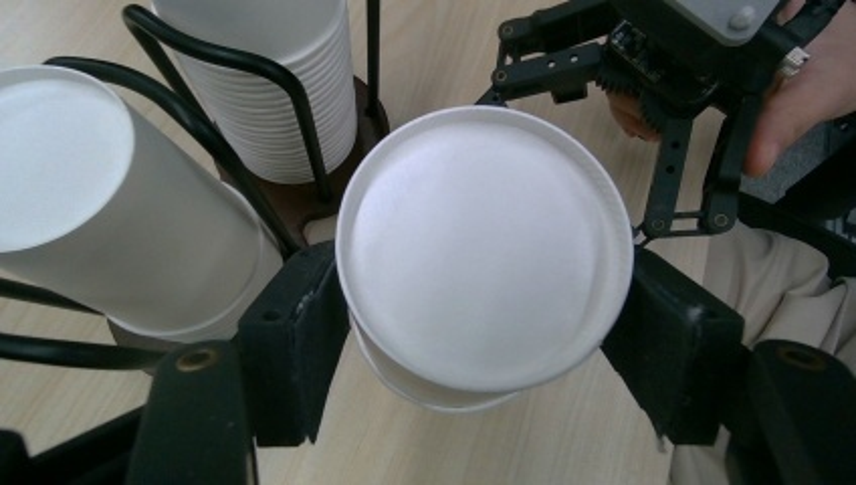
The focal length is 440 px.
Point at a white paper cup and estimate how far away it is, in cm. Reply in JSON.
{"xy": [132, 235], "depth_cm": 12.3}
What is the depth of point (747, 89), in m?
0.163
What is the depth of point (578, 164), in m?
0.084
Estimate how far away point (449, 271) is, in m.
0.081
